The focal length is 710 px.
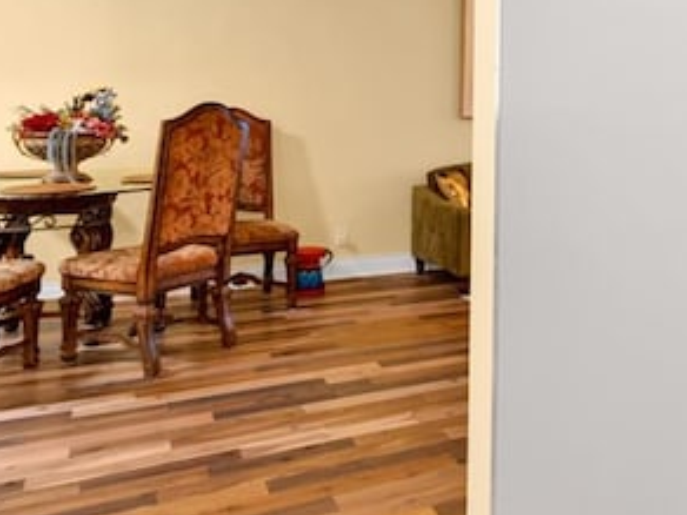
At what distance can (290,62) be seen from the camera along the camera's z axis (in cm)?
510

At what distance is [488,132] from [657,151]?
47cm

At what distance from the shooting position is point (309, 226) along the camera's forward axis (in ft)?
17.4

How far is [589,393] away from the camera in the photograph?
1.03 metres

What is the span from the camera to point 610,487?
100 centimetres

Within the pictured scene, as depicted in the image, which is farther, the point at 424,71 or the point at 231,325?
the point at 424,71

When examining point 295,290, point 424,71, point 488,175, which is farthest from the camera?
point 424,71

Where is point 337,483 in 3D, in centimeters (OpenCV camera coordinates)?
(0, 69, 229)

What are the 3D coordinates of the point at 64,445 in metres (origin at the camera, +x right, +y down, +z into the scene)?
(-0.93, 0.64, 2.72)

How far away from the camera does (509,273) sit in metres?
1.26

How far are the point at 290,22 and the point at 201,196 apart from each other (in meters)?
2.05

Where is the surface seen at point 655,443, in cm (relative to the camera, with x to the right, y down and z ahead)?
(42, 25, 90)

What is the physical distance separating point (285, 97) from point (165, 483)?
330 centimetres

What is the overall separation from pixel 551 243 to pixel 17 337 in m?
3.67

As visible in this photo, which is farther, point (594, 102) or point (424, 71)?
point (424, 71)

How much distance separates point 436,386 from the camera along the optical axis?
3052 millimetres

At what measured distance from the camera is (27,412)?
9.98ft

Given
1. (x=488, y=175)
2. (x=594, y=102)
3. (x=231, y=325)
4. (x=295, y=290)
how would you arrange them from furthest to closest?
(x=295, y=290), (x=231, y=325), (x=488, y=175), (x=594, y=102)

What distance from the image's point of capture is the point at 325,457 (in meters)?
2.47

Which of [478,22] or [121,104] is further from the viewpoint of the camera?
[121,104]

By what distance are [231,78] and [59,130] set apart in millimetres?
1530

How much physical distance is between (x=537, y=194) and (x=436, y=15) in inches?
179

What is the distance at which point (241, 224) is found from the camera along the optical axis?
4622 mm
